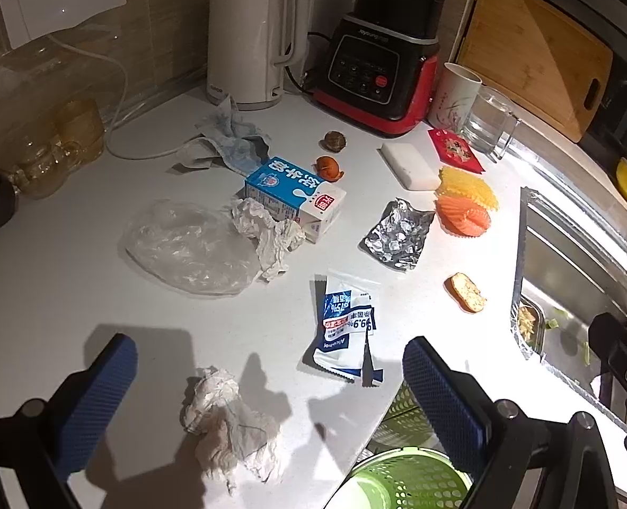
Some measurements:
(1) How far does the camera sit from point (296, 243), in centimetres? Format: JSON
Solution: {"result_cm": 36.4}
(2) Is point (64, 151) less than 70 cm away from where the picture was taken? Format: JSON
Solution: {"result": true}
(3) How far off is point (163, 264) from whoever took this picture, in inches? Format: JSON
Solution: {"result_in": 12.1}
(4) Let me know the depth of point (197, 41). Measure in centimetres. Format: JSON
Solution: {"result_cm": 53.2}
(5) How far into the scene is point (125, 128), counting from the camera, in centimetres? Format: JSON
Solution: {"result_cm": 47.0}
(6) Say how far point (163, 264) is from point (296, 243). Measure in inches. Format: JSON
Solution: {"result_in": 5.8}
